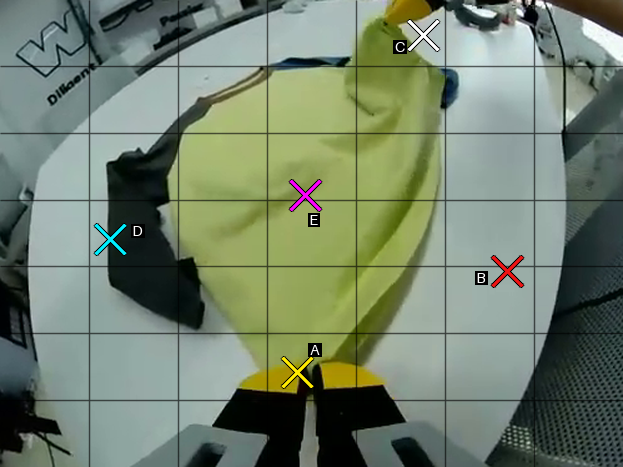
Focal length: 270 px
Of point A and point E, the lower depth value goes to point A.
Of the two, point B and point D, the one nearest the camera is point B.
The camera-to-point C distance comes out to 445 millimeters.
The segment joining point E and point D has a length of 185 millimeters.
